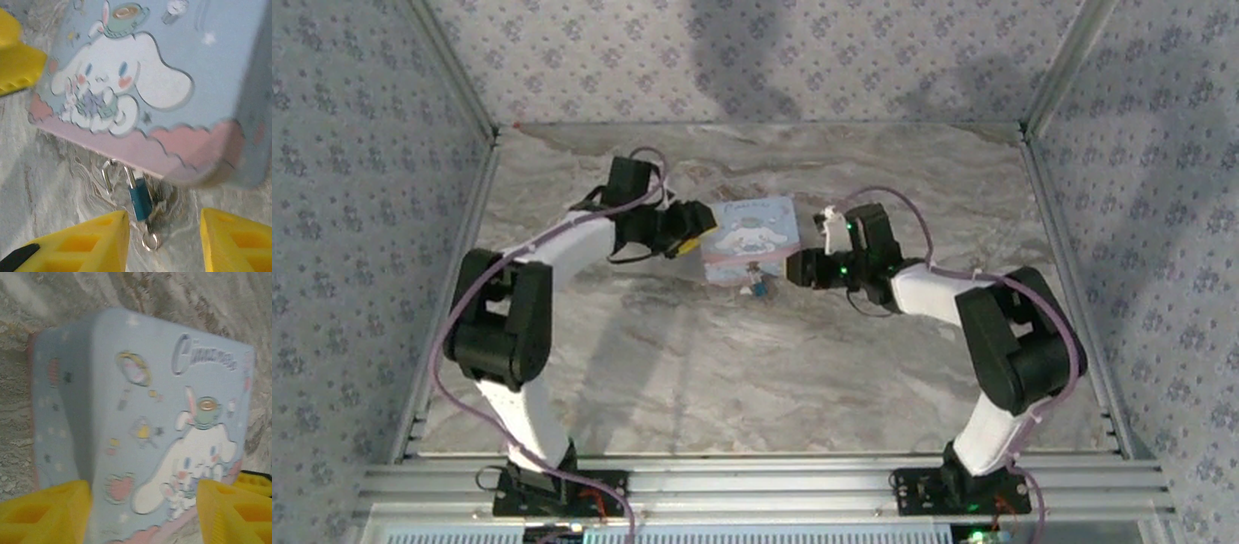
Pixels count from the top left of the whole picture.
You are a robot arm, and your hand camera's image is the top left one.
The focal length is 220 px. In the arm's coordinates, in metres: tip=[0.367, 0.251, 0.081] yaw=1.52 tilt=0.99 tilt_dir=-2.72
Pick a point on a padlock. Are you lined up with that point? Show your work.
Padlock: at (138, 201)
Going straight down, the gripper lands at: (220, 220)
Error right in the image ≈ -0.052 m
Error up in the image ≈ 0.014 m
Image right, in the arm's axes = (cos(yaw), sin(yaw)) = (cos(1.52), sin(1.52)) = (0.051, 0.999)
Image up, in the arm's axes = (-sin(yaw), cos(yaw)) = (-0.999, 0.051)
Move = error right × image right + error up × image up = -0.052 × (0.051, 0.999) + 0.014 × (-0.999, 0.051) = (-0.017, -0.051) m
Goal = tip + move = (0.367, 0.251) + (-0.017, -0.051) = (0.350, 0.200) m
Length of the move = √((-0.017)² + (-0.051)²) = 0.054 m
Lined up (within 0.02 m)? 0.054 ≥ 0.02, so no
